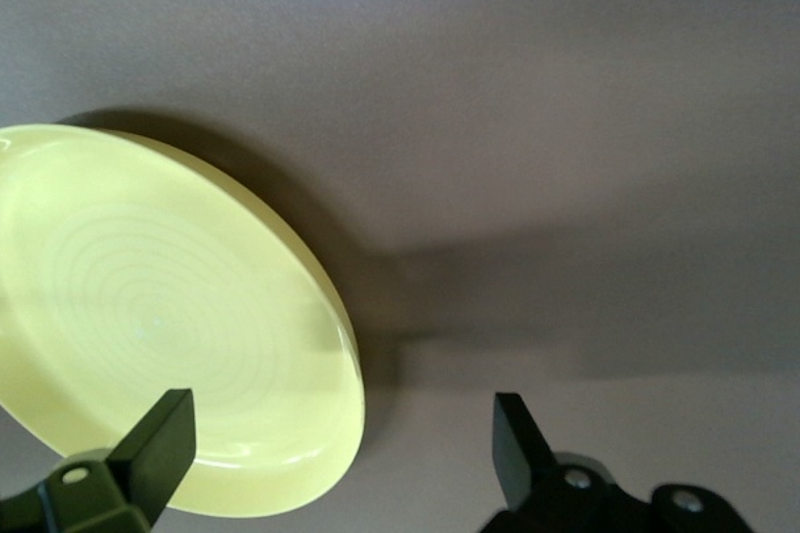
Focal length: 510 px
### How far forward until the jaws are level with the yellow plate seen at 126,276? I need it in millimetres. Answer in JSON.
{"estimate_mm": 35}

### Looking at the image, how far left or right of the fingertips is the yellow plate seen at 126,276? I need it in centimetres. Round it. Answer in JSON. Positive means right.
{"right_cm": -9}

